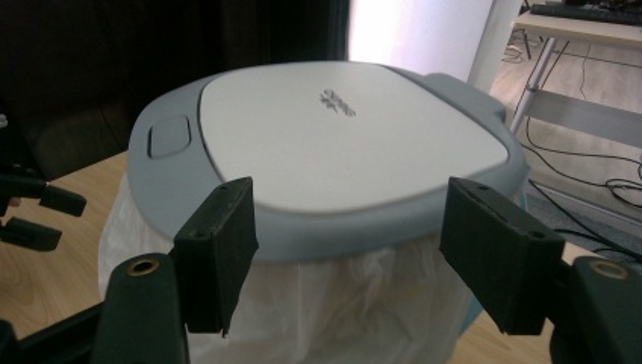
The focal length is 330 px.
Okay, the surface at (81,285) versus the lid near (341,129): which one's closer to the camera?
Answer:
The lid near (341,129)
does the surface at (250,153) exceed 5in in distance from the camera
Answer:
Yes
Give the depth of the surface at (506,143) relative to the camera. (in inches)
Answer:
6.7in
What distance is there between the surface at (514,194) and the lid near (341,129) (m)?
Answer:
0.090m
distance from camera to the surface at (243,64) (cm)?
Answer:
165.4cm
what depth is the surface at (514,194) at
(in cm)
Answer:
15.5cm
